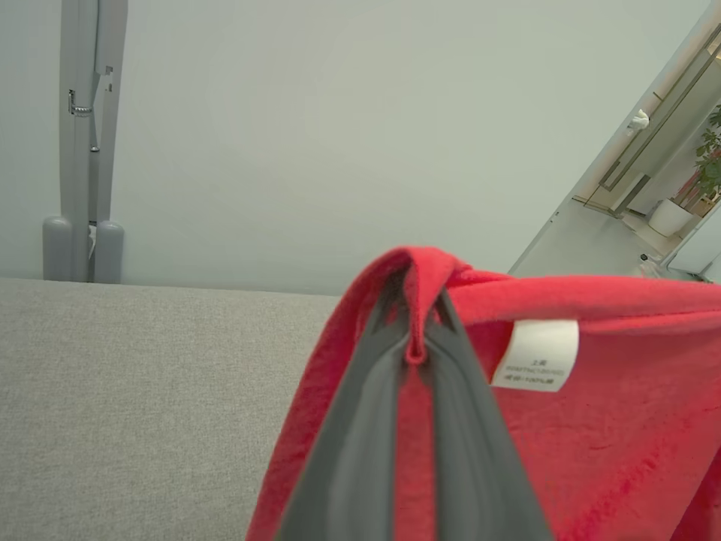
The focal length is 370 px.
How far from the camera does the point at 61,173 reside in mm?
551

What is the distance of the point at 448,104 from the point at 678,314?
59.0cm

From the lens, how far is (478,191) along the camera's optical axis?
0.795 meters

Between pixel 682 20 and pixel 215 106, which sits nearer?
pixel 215 106

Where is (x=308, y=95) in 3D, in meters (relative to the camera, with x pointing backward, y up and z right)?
(-0.573, 0.273, -0.080)

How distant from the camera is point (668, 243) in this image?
122.70 inches

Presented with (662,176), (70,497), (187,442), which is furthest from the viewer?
(662,176)

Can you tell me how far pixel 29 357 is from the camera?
0.315 metres

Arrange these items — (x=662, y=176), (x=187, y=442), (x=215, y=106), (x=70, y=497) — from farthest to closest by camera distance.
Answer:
(x=662, y=176) > (x=215, y=106) > (x=187, y=442) > (x=70, y=497)

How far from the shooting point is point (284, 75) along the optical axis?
0.545 m

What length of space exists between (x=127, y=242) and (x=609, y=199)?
13.645 ft

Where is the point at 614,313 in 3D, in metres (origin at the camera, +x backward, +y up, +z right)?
(-0.135, -0.017, 0.101)

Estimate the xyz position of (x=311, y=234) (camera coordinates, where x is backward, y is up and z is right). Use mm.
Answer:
(-745, 73, -95)

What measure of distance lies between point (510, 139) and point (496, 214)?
19.5cm

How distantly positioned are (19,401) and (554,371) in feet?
1.180

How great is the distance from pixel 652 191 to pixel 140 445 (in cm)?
441.4

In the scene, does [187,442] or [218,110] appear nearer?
[187,442]

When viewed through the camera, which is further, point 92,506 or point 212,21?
point 212,21

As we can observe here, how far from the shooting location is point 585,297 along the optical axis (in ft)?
0.422

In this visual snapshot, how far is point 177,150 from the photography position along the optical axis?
1.904ft

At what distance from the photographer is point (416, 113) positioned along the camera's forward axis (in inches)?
25.06

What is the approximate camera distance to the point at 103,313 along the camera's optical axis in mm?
378

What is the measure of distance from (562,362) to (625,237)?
4.142 meters
